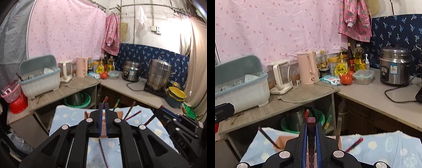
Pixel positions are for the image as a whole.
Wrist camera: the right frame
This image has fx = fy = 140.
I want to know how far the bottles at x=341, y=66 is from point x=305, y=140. Approx. 107.1 centimetres.
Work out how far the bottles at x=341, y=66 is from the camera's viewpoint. Approx. 112.8 centimetres.
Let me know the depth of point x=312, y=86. Approx. 100.9 centimetres.
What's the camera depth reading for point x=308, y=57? Approx. 99.4 centimetres.
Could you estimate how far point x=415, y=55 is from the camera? Approx. 90.5 centimetres.
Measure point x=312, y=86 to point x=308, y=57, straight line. Approx. 21.7 centimetres.
